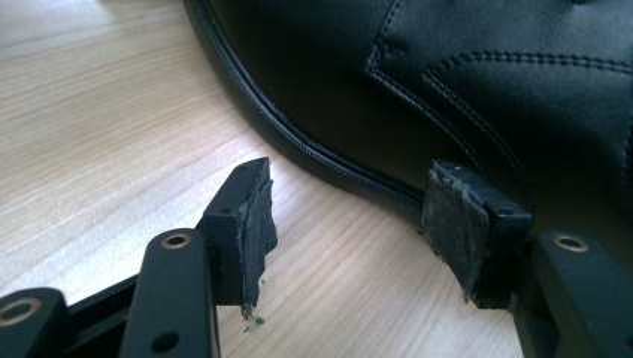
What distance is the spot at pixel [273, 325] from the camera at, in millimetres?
roughly 122 millimetres

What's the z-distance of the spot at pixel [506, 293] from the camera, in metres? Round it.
roughly 0.07 metres

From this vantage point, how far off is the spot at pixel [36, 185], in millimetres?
roughly 119 millimetres

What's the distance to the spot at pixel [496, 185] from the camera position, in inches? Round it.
roughly 4 inches

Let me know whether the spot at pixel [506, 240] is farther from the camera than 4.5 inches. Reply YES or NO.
NO

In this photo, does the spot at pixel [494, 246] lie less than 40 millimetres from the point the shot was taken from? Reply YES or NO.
NO

